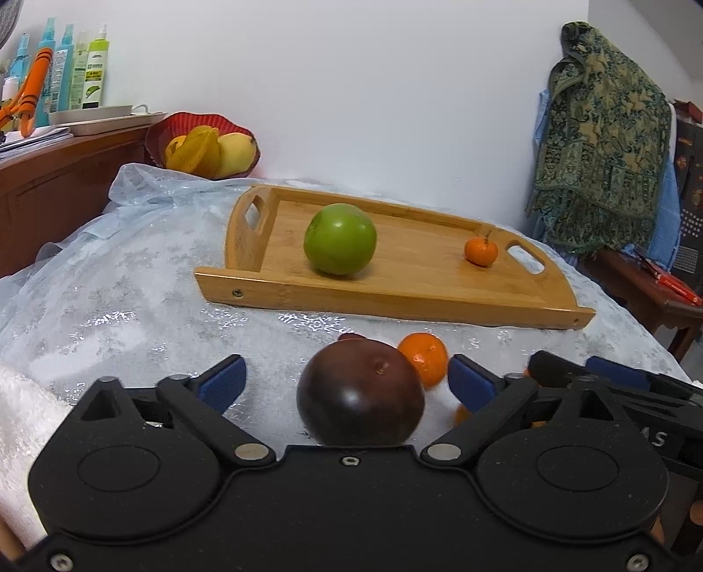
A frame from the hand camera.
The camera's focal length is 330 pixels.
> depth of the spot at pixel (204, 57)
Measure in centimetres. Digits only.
55
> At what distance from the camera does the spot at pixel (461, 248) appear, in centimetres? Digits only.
41
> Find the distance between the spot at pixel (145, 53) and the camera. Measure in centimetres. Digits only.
51
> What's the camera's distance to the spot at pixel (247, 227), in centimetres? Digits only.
28
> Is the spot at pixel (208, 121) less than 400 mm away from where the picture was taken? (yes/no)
no
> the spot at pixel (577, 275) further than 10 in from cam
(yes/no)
yes
